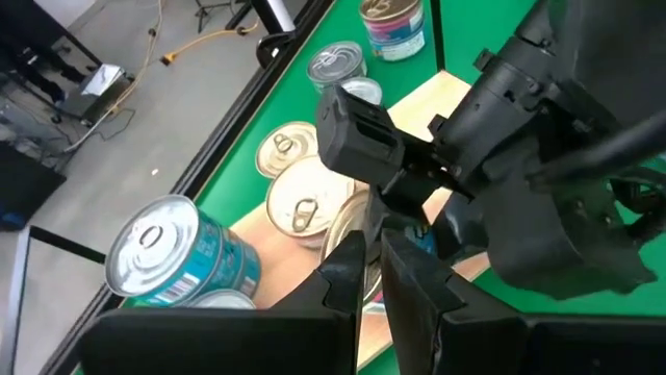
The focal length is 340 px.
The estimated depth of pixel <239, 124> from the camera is 0.53 metres.
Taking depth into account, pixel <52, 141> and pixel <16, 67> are 0.69 metres apart.
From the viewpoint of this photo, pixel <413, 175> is 0.16 metres away.
